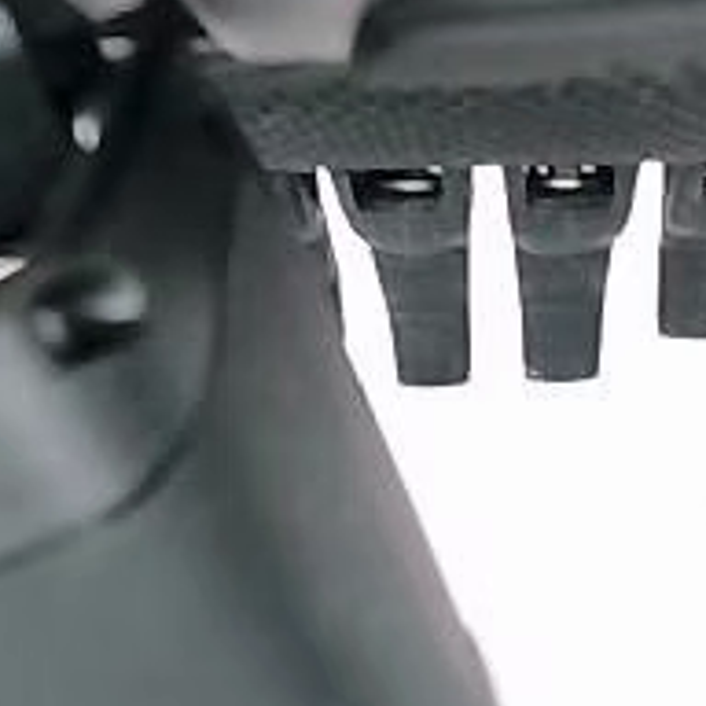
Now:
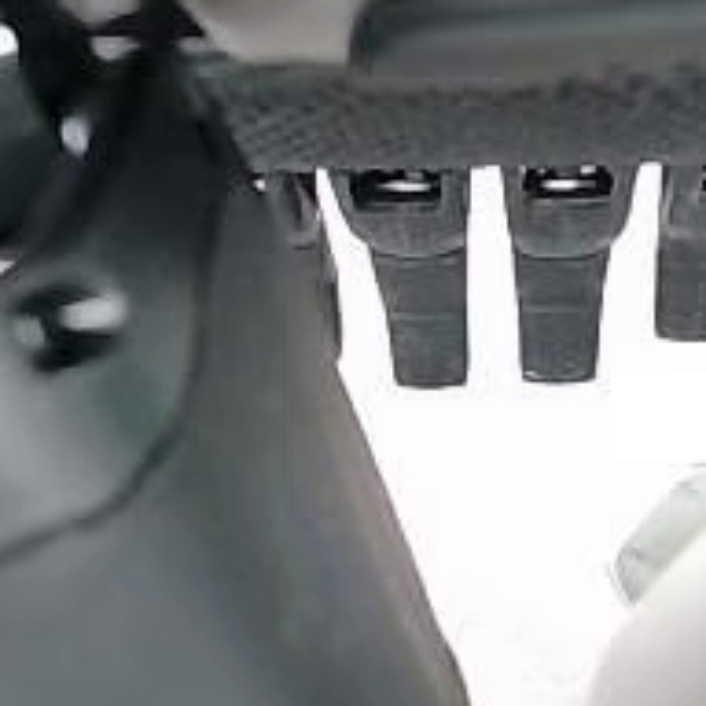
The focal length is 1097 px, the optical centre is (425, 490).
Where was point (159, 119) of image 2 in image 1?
on the gripper
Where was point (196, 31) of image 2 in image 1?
on the gripper
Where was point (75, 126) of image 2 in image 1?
on the gripper
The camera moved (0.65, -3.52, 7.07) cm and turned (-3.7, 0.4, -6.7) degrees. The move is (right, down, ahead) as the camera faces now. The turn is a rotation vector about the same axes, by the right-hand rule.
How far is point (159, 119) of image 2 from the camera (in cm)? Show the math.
In image 1: it moves with the camera, so can't triangulate
Depth ≈ 6.2 cm
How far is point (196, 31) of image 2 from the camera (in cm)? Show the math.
In image 1: it moves with the camera, so can't triangulate
Depth ≈ 6.5 cm
